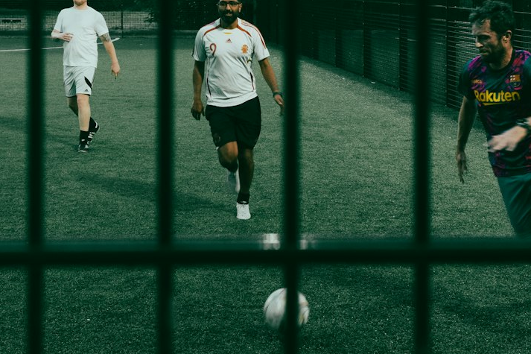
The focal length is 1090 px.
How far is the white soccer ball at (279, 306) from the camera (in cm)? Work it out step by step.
Edge pixels: (263, 309), (309, 309)
Actual size ≈ 26.9 cm
Size in pixels = 309 - 263 = 46 px
Depth = focal length * actual size / size in pixels = 1090 * 26.9 / 46 = 637.4 cm
